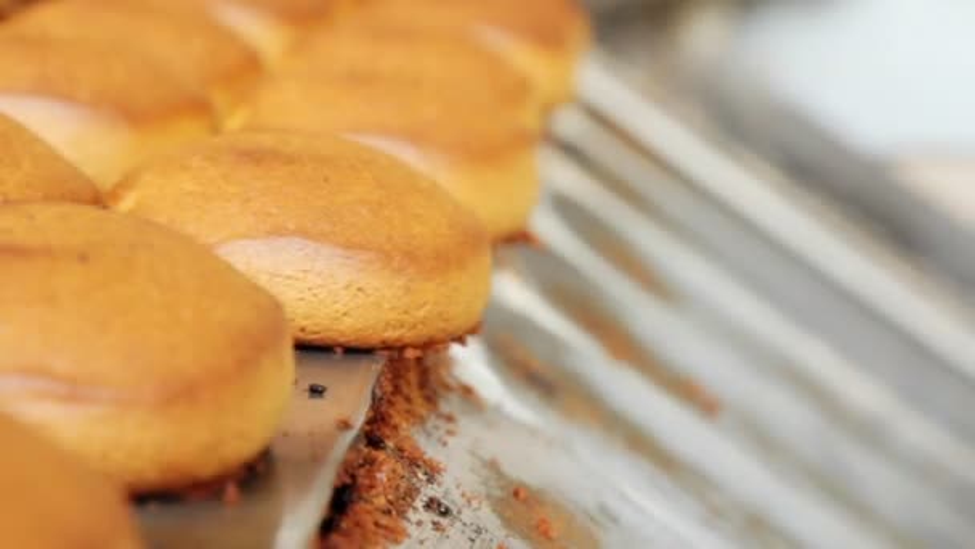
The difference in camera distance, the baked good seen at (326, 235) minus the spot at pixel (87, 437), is eight centimetres.
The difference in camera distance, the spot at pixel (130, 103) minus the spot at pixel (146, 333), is thirteen centimetres.
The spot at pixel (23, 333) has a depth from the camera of thirty-five centimetres.
